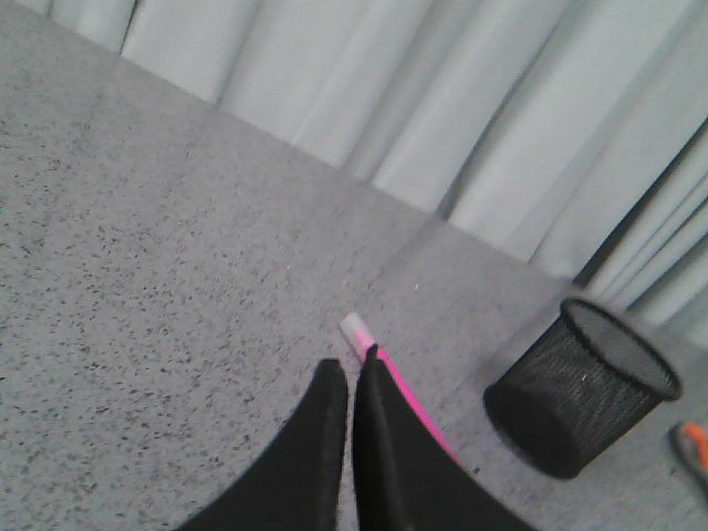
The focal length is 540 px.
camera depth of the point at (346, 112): 59.1 centimetres
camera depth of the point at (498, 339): 50.1 centimetres
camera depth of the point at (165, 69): 56.3 centimetres
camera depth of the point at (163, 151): 44.9 centimetres
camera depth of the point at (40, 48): 47.7 centimetres
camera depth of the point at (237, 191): 46.1 centimetres
